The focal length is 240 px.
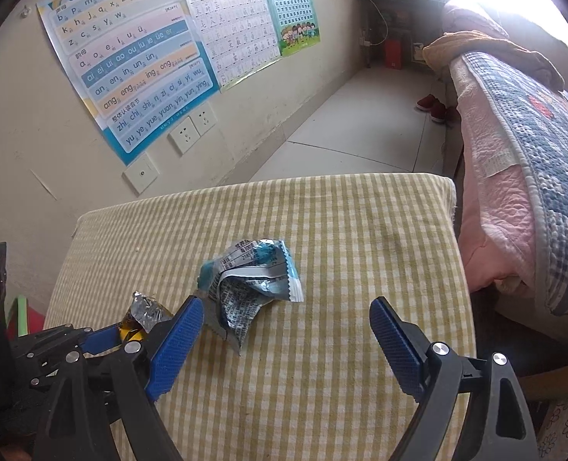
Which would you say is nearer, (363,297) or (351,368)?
(351,368)

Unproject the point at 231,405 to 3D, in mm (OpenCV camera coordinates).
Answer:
(-38, 124, 131)

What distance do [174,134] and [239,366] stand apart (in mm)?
666

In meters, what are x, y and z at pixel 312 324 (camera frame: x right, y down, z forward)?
(0.020, 0.066, 0.157)

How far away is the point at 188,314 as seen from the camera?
96 millimetres

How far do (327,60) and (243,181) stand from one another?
94.7 centimetres

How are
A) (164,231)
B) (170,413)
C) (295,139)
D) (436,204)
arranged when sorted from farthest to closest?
(295,139), (164,231), (436,204), (170,413)

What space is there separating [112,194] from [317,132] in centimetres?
92.7

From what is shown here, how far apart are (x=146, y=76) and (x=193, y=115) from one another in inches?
8.23

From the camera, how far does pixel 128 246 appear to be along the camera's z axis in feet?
0.805

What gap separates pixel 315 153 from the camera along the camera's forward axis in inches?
38.83

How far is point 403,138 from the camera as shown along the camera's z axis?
0.947 metres

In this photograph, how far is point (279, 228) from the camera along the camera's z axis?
21.2cm

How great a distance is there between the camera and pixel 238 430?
0.119 metres

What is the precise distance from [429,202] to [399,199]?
0.103 ft

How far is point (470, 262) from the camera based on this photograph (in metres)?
0.185

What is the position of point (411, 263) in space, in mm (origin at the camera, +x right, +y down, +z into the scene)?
(100, 25, 165)

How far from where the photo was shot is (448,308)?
0.136 meters

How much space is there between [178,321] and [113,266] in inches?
8.73

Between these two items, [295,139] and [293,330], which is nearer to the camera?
[293,330]

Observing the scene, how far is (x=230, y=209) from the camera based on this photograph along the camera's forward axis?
240 millimetres

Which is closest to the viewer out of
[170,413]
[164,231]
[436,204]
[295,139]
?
[170,413]
